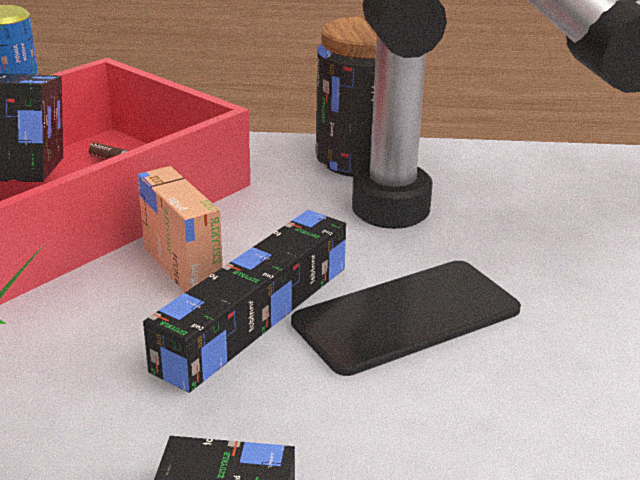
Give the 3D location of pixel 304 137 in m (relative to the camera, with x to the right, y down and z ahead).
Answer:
(-0.016, -0.106, 0.923)

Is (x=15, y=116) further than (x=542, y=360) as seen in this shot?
Yes

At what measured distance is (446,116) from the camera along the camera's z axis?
104.77 inches

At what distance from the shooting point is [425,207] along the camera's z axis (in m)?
0.763

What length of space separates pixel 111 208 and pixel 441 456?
1.092 ft

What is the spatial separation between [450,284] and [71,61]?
260.7 centimetres

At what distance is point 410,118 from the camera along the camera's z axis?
28.52 inches

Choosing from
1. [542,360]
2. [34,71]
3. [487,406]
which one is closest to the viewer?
[487,406]

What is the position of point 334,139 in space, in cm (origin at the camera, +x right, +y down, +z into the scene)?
(1.3, -9.3, 82.8)

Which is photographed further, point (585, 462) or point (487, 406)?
point (487, 406)

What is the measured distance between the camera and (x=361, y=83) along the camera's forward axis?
2.596ft

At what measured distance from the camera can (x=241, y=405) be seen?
1.854 ft

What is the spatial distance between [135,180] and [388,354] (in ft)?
0.845

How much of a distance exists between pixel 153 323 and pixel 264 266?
0.315ft

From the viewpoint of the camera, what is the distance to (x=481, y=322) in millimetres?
635

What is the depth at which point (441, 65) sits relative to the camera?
3047 mm

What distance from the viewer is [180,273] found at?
0.669m
